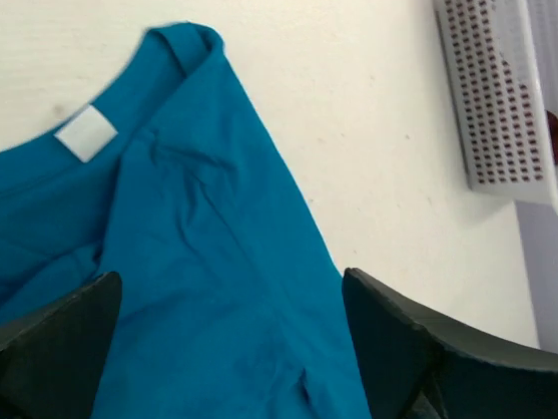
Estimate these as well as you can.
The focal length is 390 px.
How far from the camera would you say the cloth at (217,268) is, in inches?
10.5in
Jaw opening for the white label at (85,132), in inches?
1.1in
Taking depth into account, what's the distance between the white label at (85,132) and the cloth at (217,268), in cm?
11.9cm
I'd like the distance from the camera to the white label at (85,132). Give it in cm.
22.4cm
